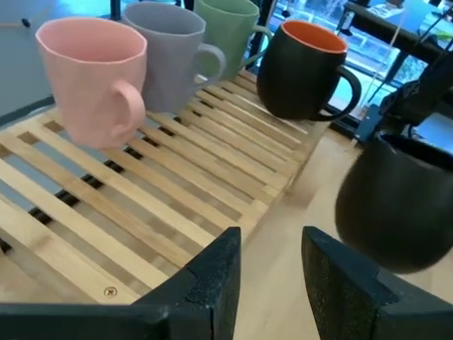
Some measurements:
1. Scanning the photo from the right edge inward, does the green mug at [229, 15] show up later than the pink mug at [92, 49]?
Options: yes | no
no
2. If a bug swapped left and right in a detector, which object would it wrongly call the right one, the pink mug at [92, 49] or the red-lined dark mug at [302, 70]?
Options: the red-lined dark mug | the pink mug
the pink mug
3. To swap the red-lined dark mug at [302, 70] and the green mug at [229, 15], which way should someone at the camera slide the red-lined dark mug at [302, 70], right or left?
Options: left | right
left
